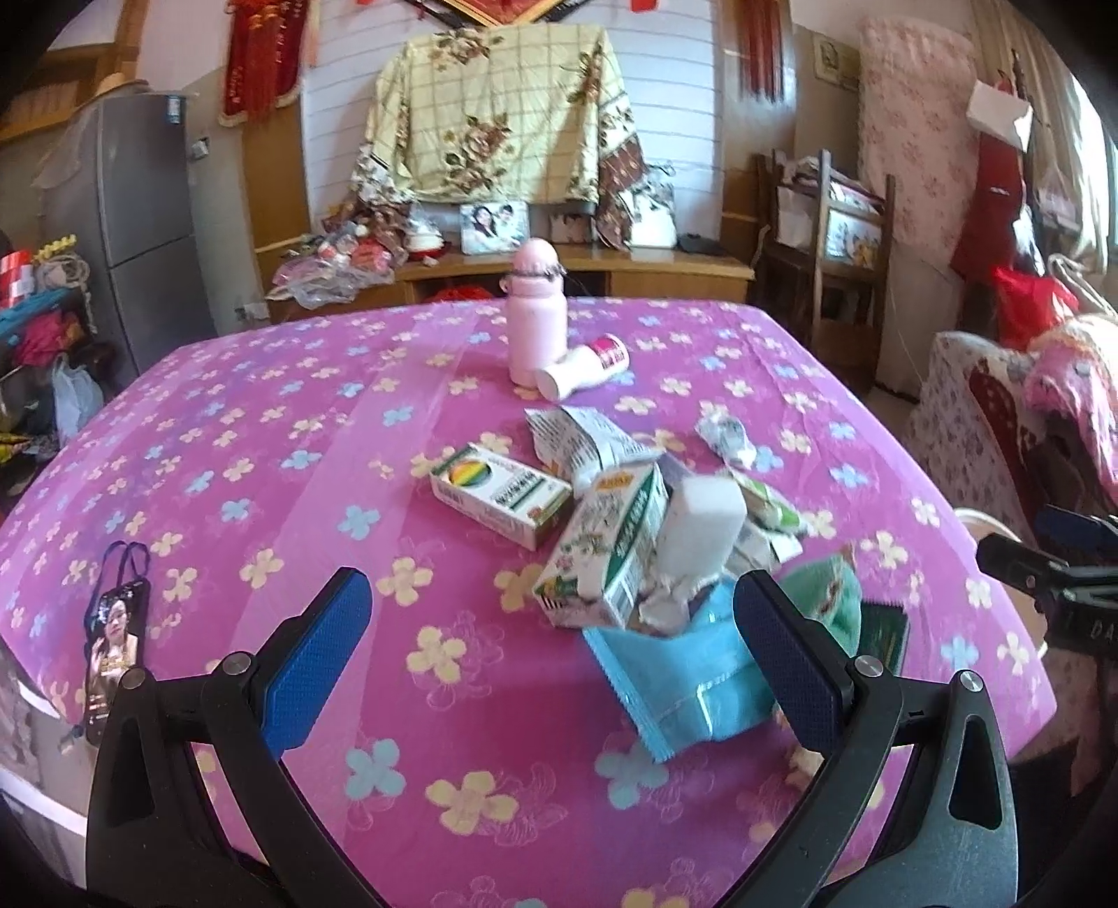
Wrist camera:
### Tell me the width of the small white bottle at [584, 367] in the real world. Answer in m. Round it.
About 0.05 metres, judging by the image.

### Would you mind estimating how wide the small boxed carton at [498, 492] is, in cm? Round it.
Just about 6 centimetres.

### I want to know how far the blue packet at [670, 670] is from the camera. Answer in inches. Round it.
Estimated at 7 inches.

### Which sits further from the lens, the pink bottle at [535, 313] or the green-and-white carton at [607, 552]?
The pink bottle is farther.

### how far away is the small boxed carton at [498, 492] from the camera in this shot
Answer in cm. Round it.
About 31 centimetres.

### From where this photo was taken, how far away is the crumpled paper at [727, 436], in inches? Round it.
15 inches or so.

